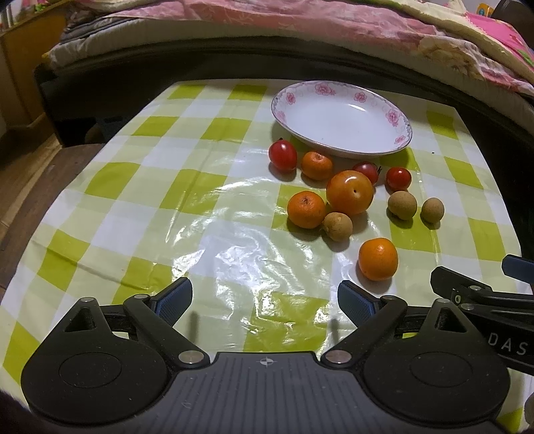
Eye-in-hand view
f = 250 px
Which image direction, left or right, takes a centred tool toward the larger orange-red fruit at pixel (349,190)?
right
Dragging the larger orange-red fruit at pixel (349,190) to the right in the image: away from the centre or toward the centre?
away from the centre
